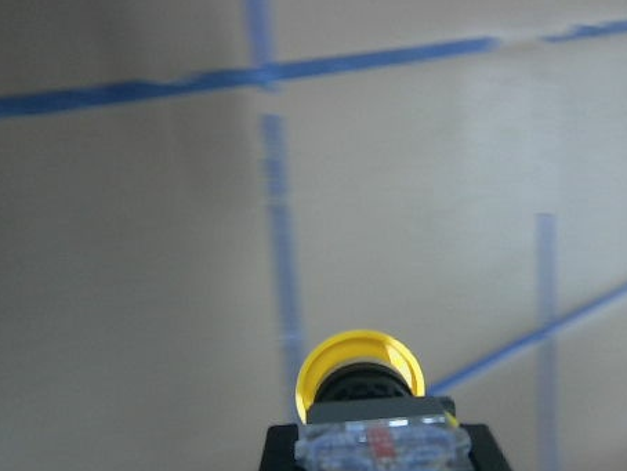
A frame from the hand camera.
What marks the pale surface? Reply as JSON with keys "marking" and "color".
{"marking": "straight lines", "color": "blue"}
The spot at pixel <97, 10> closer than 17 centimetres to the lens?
No.
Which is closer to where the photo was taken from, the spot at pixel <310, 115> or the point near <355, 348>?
point near <355, 348>
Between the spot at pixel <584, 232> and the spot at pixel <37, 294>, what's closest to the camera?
spot at pixel <37, 294>
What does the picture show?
A blurry view of a pale grey surface crossed by blue lines, with a yellow ring and a black device at the bottom.
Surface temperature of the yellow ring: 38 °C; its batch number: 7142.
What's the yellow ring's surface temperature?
38 °C
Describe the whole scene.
A plain greyish surface fills most of the view, with several blue lines running across it in different directions. At the bottom, a round yellow rim surrounds a black part, in front of which is a black device with a clear piece that has a red patch. The image is blurry and rather dim.
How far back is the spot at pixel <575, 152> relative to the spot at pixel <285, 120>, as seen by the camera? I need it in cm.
14.6
